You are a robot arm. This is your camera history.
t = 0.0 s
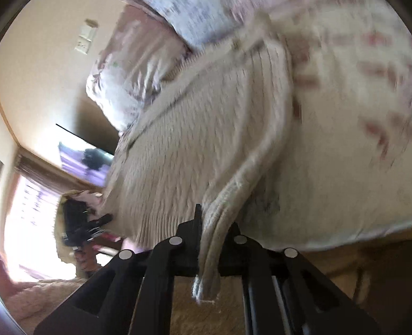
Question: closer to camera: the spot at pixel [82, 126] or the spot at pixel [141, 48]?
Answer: the spot at pixel [141, 48]

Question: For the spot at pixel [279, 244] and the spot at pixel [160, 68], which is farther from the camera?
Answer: the spot at pixel [160, 68]

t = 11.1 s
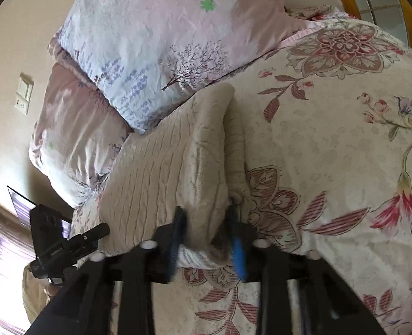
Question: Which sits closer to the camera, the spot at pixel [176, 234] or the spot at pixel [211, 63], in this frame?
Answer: the spot at pixel [176, 234]

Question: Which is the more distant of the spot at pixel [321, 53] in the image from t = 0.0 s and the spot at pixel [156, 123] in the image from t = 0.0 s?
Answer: the spot at pixel [156, 123] in the image from t = 0.0 s

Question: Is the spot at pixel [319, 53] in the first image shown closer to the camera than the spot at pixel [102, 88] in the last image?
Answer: yes

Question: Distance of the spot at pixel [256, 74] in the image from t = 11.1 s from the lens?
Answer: 9 inches

